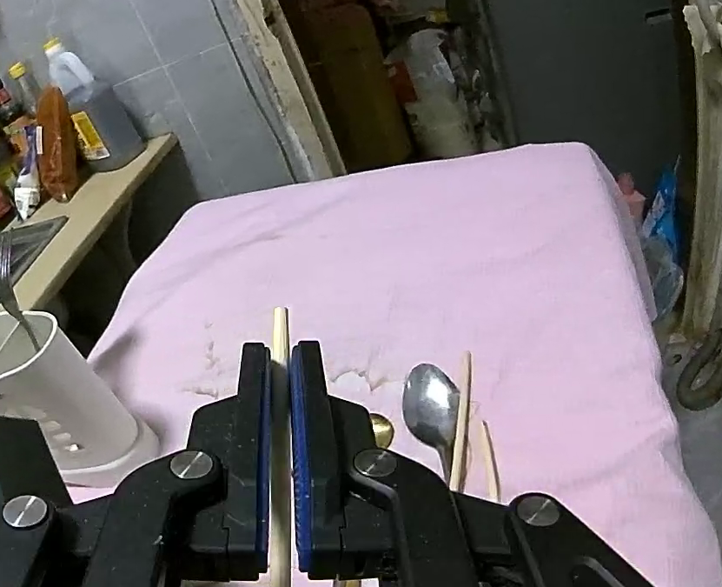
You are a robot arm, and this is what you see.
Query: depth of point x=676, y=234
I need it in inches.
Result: 41.3 in
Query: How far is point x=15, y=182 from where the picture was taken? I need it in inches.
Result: 33.6 in
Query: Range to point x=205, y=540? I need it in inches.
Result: 2.8 in
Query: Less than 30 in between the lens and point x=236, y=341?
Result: Yes
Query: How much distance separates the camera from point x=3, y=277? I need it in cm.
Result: 31.8 cm
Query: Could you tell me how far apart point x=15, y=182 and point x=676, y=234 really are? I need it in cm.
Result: 139.2 cm
